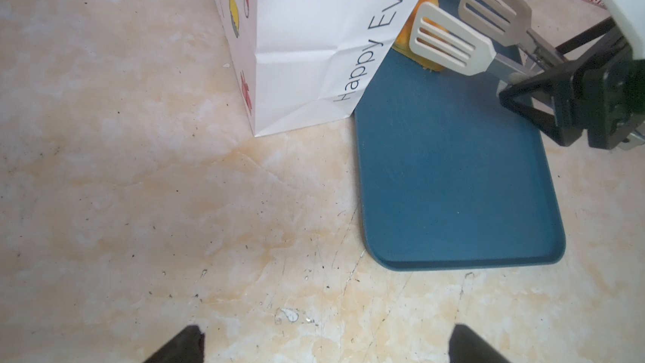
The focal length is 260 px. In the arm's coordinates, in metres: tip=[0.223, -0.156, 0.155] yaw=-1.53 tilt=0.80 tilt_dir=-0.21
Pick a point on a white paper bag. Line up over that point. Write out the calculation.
White paper bag: pixel (314, 27)
Going straight down, the gripper lands at: (282, 306)
Offset right in the picture ≈ -0.002 m
Offset up in the picture ≈ 0.159 m
Picture right, in the arm's axes = (cos(yaw), sin(yaw)) = (cos(-1.53), sin(-1.53)) = (0.041, -0.999)
Picture up, in the arm's axes = (-sin(yaw), cos(yaw)) = (0.999, 0.041)
Move = offset right * picture right + offset up * picture up = -0.002 * (0.041, -0.999) + 0.159 * (0.999, 0.041) = (0.159, 0.009) m
Target = tip + move = (0.223, -0.156) + (0.159, 0.009) = (0.382, -0.147) m
Length of the move = sqrt(0.159^2 + 0.009^2) = 0.159 m
Lined up to begin with (within 0.02 m)? 0.159 >= 0.02, so no
